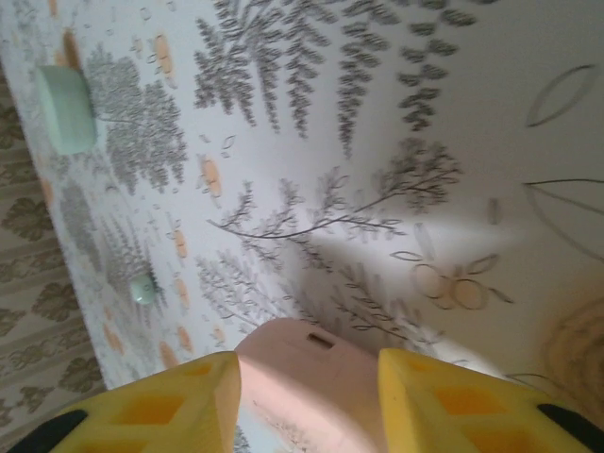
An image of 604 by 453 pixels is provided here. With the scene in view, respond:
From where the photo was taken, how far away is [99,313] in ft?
1.51

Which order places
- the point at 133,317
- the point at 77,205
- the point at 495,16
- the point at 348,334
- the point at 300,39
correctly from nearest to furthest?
the point at 495,16 < the point at 300,39 < the point at 348,334 < the point at 133,317 < the point at 77,205

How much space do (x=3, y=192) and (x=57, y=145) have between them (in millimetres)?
391

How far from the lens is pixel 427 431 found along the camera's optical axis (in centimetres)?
6.0

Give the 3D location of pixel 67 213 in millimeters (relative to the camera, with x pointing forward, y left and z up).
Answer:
(427, 278, 15)

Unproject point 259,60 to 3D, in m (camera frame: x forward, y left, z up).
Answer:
(0.119, 0.015, 0.054)

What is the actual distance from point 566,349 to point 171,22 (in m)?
0.17

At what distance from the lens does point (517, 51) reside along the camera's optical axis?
2.67 inches

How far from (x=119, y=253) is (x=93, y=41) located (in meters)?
0.16

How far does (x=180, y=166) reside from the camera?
0.18 metres

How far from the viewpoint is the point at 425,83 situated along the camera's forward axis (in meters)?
0.08

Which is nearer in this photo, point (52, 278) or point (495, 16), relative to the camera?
point (495, 16)

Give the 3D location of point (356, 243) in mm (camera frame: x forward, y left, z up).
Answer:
(111, -15, -5)

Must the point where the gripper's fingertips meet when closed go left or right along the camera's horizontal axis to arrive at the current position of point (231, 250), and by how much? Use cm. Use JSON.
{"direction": "left", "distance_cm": 3.4}

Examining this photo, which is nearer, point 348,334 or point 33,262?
point 348,334

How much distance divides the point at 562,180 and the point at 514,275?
0.02m

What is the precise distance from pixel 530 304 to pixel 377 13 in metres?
0.07

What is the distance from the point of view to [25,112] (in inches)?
17.47

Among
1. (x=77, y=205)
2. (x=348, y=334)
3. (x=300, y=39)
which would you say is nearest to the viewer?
(x=300, y=39)

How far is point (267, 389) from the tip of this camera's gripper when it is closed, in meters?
0.02

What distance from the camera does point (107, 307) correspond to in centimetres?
40.8

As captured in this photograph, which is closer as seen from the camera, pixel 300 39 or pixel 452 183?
pixel 452 183

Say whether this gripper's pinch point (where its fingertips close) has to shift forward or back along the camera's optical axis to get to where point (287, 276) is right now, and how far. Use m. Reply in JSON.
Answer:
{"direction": "forward", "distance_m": 0.048}

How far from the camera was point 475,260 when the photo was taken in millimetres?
85

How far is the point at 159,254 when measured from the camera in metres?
0.24

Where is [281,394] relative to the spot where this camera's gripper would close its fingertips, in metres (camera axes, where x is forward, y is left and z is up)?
(0.008, 0.008, -0.011)

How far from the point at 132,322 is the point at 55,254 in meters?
0.35
